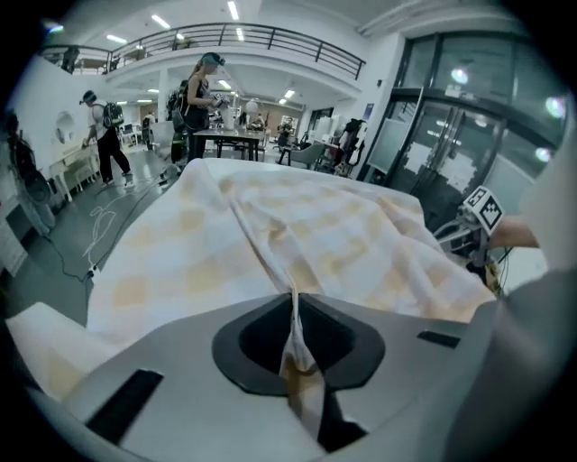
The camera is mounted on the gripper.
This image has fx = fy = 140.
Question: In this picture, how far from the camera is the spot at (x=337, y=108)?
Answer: 400.4 cm

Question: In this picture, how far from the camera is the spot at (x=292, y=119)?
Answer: 541.0 cm

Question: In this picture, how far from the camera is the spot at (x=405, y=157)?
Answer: 224.1 cm

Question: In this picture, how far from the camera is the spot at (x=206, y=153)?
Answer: 290.6 cm

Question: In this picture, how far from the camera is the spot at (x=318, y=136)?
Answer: 452.2 cm

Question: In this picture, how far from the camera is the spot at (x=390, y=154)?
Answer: 260.4 cm

